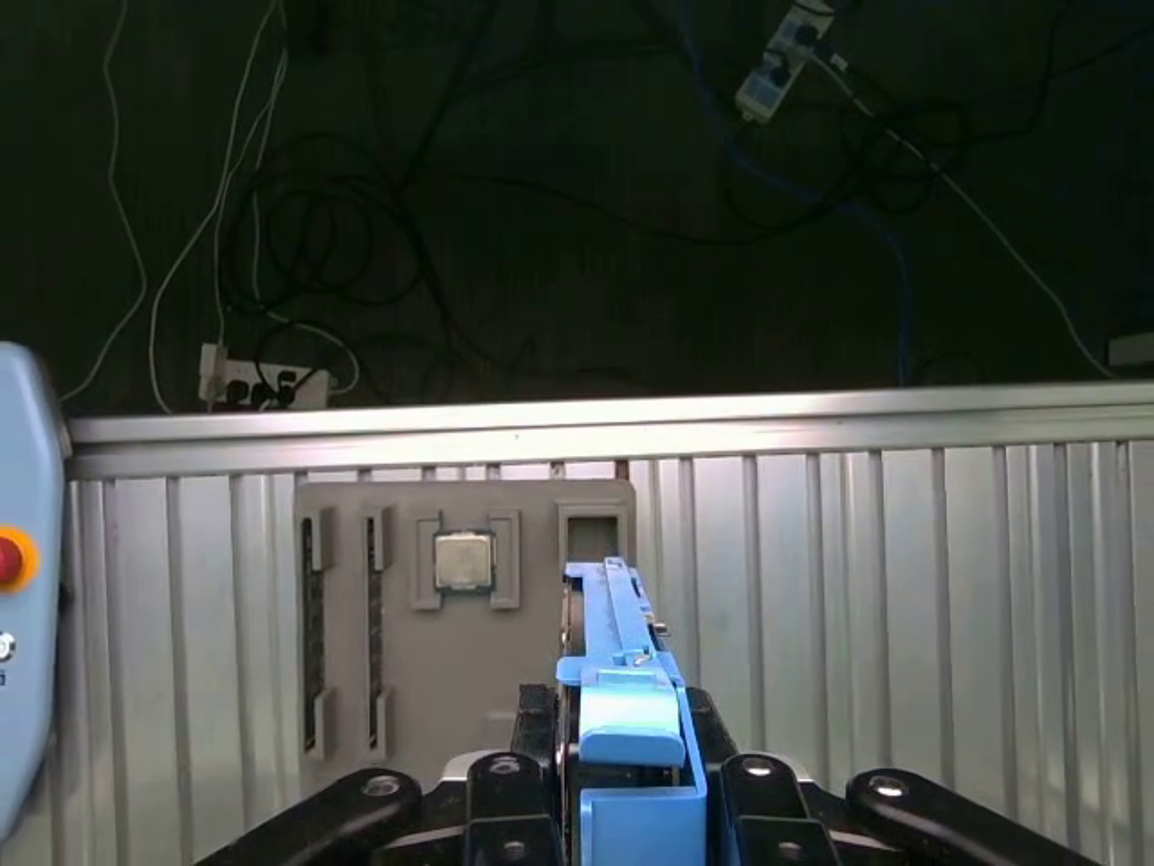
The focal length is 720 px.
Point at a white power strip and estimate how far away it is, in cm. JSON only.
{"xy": [229, 383], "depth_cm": 124.9}
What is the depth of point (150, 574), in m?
0.434
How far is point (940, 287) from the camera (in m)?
1.283
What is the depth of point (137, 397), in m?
1.259
